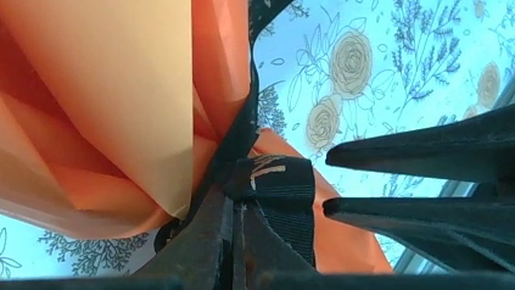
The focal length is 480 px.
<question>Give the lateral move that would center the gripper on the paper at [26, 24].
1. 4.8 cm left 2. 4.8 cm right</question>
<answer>1.</answer>
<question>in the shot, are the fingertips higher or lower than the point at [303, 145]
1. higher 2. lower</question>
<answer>2.</answer>
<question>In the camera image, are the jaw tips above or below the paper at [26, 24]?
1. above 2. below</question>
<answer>2.</answer>
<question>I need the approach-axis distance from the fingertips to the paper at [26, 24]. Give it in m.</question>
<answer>0.007 m.</answer>
